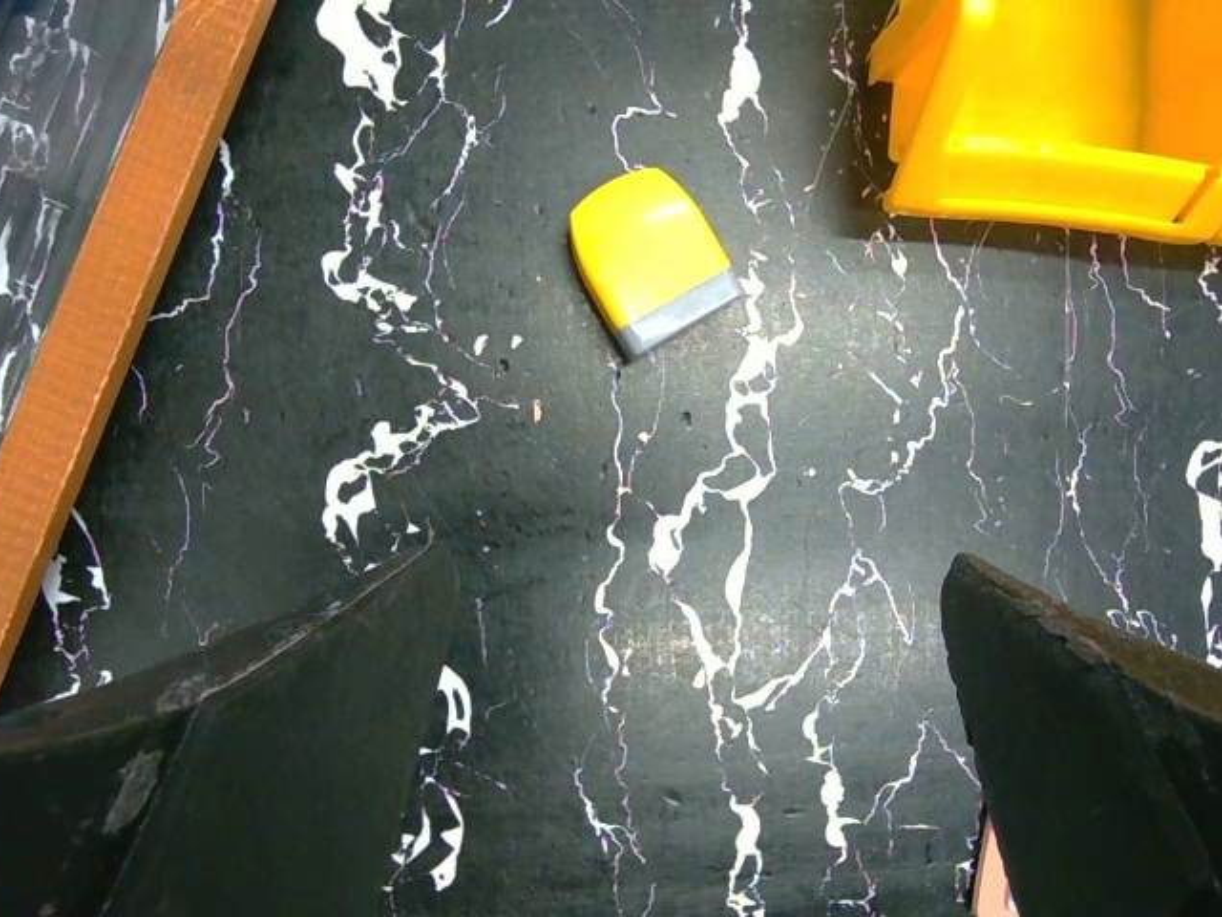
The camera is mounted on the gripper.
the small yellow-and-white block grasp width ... 4.5 centimeters
